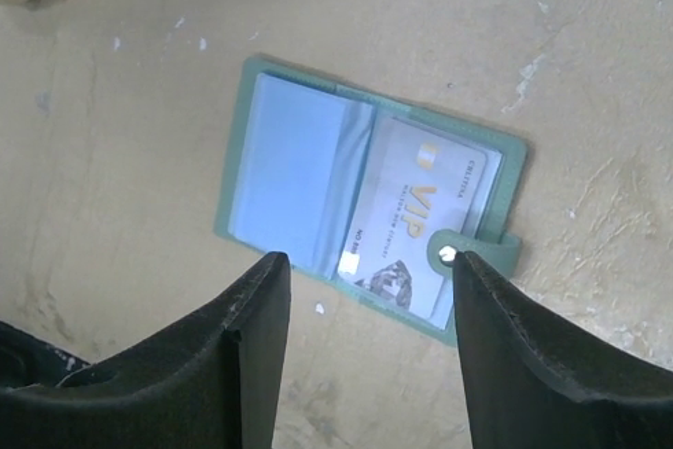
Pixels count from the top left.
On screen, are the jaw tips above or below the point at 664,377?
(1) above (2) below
(1) above
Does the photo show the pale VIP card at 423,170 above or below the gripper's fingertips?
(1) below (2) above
(2) above
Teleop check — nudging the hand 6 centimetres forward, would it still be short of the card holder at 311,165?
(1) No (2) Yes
(2) Yes
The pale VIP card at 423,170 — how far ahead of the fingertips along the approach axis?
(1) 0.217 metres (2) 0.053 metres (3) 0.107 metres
(3) 0.107 metres
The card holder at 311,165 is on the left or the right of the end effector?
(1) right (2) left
(2) left
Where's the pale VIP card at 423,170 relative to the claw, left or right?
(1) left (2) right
(2) right
